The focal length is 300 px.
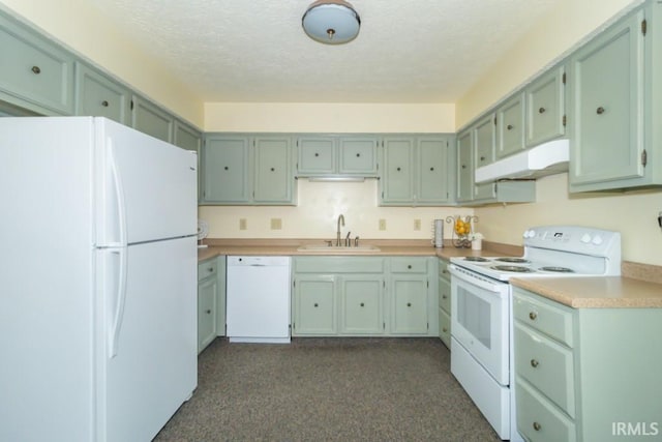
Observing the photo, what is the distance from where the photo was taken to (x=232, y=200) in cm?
318

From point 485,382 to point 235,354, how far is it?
6.44 feet

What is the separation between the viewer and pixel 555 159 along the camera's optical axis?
1.58 m

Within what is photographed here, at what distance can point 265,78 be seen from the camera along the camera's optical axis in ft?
9.07

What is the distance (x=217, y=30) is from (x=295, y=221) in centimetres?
192

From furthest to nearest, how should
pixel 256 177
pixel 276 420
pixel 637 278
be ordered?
pixel 256 177
pixel 276 420
pixel 637 278

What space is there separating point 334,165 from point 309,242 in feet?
2.96

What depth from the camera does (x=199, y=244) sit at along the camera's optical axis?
3250 mm

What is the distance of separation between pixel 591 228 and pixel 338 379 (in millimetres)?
1888

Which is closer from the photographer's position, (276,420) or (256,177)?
(276,420)

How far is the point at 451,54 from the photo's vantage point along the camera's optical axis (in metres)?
2.35

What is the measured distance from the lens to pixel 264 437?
5.47ft

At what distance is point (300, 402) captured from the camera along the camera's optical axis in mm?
1976

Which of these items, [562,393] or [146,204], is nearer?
[562,393]

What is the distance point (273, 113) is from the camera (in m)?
3.37

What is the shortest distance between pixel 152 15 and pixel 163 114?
736 mm

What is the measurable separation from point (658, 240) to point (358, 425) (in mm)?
1775

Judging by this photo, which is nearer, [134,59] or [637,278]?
[637,278]

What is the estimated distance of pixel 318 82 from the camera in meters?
2.84

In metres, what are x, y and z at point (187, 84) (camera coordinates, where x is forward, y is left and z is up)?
(2.90, 1.37, 1.31)

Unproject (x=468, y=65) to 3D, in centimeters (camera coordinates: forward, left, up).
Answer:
(254, -115, 130)

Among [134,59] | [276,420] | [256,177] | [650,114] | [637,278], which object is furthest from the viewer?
[256,177]

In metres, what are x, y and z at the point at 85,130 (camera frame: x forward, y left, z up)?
(1.24, 1.00, 0.37)
